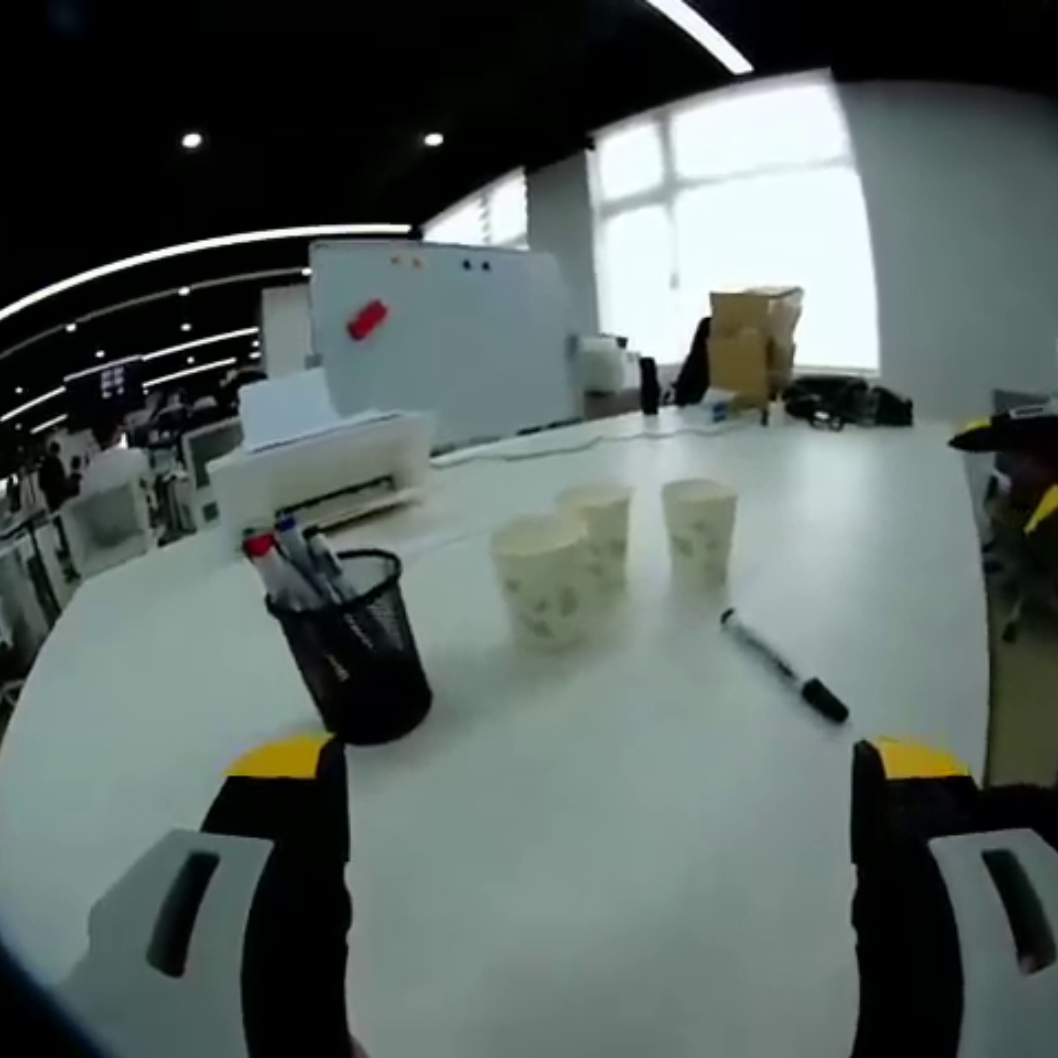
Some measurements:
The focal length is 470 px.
Q: need width of the paper cup at <541, 549>
A: approximately 5.9cm
Q: Compare the depth of the pen holder and the paper cup at <541, 549>; which is closer to the camera?
A: the pen holder
Q: What does the paper cup at <541, 549> measure lengthwise?
A: approximately 9.8cm
Q: Using depth, how far is the pen holder at <355, 649> from the paper cup at <541, 549>?
A: approximately 13.9cm
